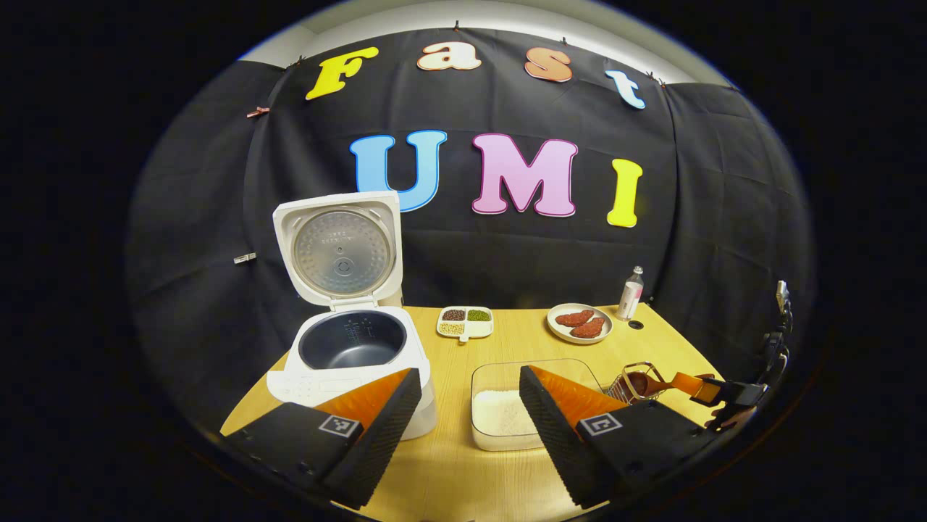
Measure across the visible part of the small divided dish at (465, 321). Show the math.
Real size ≈ 16.5 cm
Opposite edges: (437, 324), (493, 324)
Size in pixels = 493 - 437 = 56 px
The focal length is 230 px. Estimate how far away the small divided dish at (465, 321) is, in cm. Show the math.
Depth = focal length × real size / size in pixels = 230 × 16.5 / 56 = 67.8 cm
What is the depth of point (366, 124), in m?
0.623
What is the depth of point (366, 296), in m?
0.465
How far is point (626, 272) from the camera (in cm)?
78.4
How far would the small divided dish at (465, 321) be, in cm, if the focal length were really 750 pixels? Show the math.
Depth = focal length × real size / size in pixels = 750 × 16.5 / 56 = 221.0 cm
